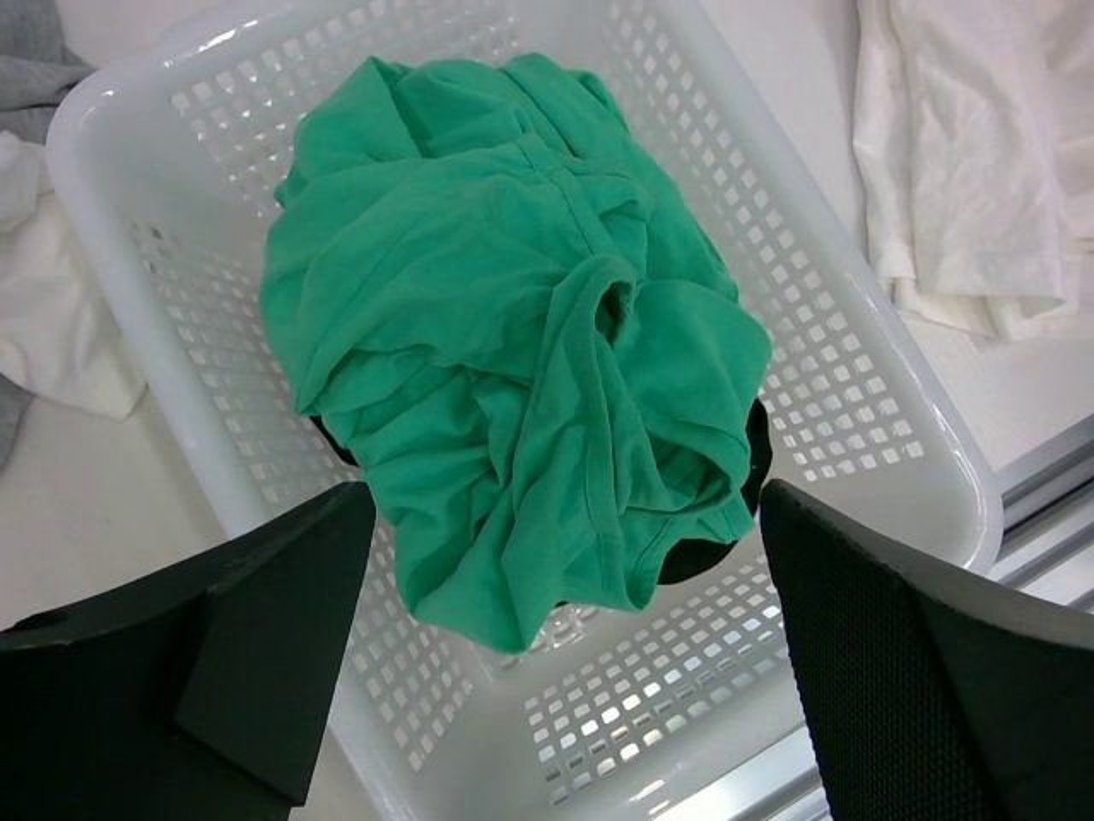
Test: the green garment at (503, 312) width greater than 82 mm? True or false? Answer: true
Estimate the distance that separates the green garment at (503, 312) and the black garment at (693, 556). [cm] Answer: About 15.1 cm, straight-line.
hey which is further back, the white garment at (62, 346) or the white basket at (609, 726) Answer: The white garment is farther.
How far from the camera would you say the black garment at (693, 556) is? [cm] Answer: The camera is 30.6 cm from the black garment at (693, 556).
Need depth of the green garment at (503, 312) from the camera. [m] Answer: 0.227 m from the camera.
